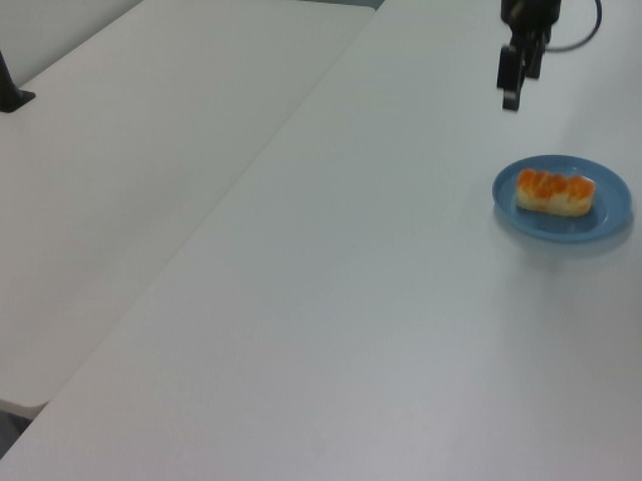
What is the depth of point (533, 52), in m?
0.989
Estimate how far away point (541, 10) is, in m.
0.949
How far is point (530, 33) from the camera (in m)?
0.977
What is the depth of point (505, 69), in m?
0.971
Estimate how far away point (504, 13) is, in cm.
97.6
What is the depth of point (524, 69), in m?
0.991
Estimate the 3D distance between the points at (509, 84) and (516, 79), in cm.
1.4
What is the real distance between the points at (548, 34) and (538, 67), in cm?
4.7
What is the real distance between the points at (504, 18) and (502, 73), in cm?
7.1
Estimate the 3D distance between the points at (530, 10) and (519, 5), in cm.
1.5
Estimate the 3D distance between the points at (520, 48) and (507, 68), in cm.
3.1
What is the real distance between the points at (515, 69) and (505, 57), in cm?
2.0
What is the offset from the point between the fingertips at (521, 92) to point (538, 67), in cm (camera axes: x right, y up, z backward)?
2.6, 3.7, -1.5
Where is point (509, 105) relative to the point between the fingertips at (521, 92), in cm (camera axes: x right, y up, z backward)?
-2.6, -2.2, 4.4
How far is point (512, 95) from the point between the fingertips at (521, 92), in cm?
6.4
